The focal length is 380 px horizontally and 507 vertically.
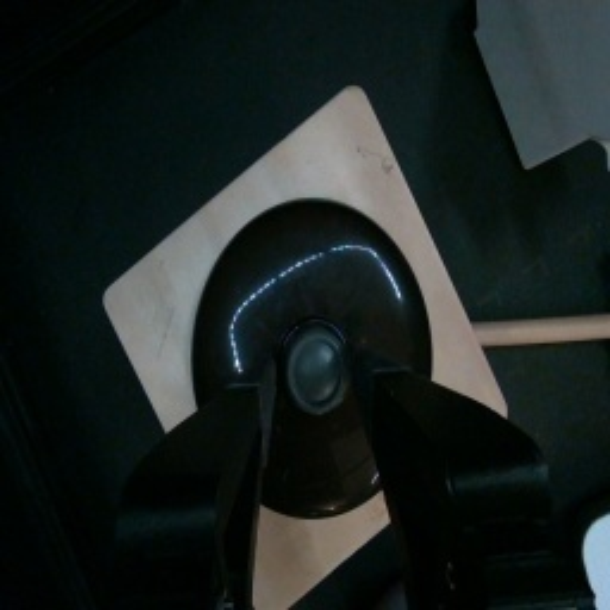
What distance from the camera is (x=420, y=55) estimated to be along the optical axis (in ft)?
0.811

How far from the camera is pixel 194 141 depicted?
24.9 cm

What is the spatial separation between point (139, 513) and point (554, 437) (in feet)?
0.945

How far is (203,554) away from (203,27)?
0.829 feet

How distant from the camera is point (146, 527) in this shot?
6.9 centimetres

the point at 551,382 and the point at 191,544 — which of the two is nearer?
the point at 191,544

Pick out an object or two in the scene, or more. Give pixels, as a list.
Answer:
- red box [360, 182]

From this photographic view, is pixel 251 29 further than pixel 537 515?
Yes

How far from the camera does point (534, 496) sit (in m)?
0.072

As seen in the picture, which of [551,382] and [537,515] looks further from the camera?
[551,382]

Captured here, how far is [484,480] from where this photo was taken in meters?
0.072

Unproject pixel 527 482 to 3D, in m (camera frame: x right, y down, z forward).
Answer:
(0.043, 0.026, 0.073)

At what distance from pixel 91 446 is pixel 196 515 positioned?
0.233m

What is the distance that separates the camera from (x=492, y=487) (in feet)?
0.237

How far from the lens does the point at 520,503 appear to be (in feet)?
0.237

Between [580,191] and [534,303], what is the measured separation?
65 mm

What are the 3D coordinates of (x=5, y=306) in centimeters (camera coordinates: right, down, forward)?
(-20.5, -0.1, 25.3)

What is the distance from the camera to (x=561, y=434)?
0.866 feet
